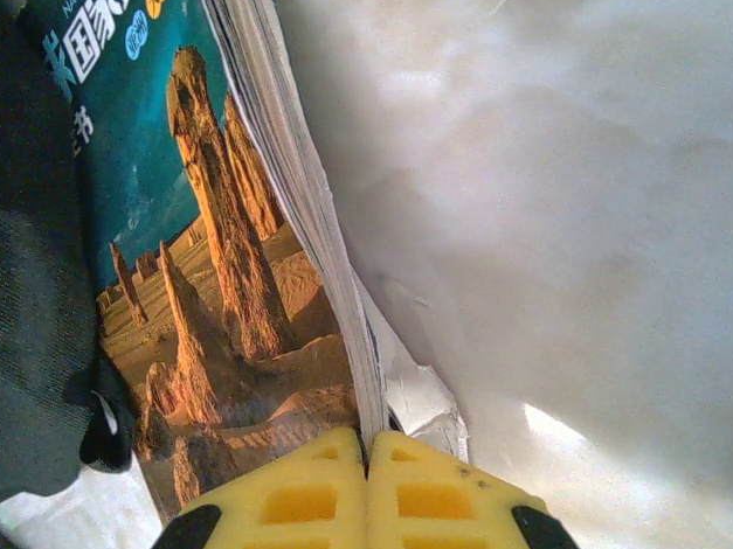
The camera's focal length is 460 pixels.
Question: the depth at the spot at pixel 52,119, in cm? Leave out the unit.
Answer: 17.2

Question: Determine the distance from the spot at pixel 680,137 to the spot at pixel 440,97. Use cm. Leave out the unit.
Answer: 4.8

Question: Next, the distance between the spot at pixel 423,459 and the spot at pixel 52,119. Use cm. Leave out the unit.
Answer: 18.3

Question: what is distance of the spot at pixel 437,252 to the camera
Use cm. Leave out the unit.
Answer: 11.1

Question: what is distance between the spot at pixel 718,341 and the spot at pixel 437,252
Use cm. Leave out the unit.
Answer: 5.8

